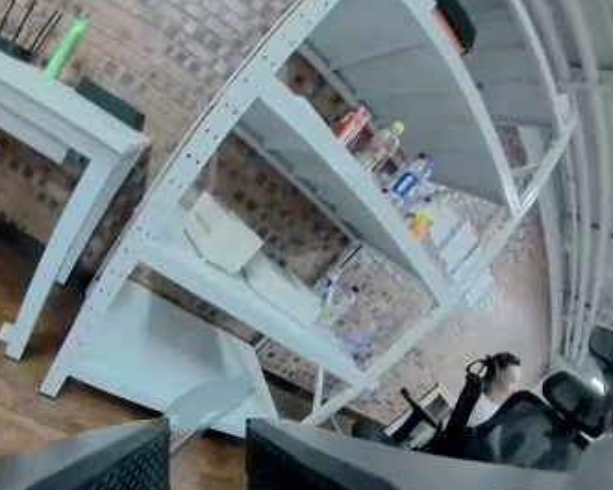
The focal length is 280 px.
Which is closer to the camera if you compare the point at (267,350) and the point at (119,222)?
point at (119,222)
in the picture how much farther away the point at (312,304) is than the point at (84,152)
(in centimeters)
43.2
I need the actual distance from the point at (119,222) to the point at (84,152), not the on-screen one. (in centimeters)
65.8
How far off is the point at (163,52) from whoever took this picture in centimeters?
88.6
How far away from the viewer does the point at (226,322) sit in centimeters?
140.2
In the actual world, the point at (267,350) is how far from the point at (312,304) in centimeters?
85.5
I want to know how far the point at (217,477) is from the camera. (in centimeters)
77.8
